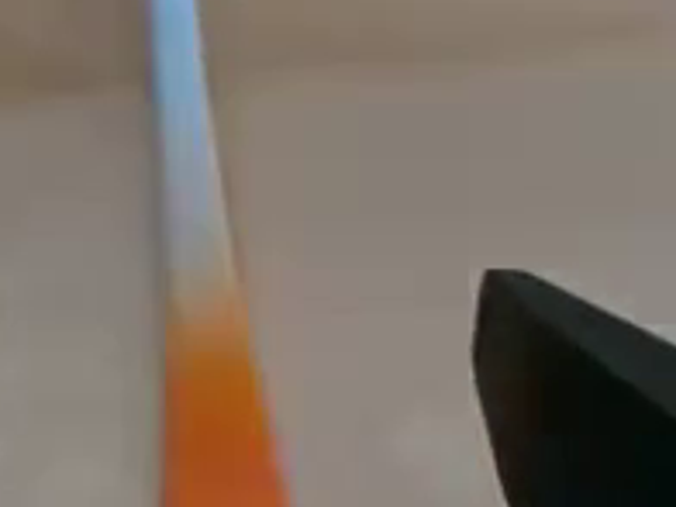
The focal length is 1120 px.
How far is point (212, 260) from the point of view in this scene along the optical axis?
14.6cm

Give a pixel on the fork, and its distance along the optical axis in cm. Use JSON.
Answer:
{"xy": [174, 87], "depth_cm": 13.4}

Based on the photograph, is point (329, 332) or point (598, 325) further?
point (329, 332)

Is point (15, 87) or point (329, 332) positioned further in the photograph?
point (329, 332)

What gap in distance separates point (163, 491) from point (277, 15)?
0.07 m

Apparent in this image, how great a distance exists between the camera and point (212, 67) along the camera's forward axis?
13.4 cm

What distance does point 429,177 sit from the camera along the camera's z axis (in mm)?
144

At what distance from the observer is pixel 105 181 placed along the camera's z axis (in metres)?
0.14

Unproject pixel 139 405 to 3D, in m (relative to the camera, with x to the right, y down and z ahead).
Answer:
(-0.028, 0.021, 0.155)

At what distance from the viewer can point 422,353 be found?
0.16 meters

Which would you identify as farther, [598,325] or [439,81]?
[439,81]

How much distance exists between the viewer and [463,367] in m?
0.16

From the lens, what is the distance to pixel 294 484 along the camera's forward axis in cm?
16.4

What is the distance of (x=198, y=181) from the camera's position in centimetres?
14.1

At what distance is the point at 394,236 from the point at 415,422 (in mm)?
29

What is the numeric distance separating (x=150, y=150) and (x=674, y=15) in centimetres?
6.5

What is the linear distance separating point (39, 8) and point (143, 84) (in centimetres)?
1.6

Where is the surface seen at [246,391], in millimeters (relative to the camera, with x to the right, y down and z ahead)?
(-13, 18, 154)
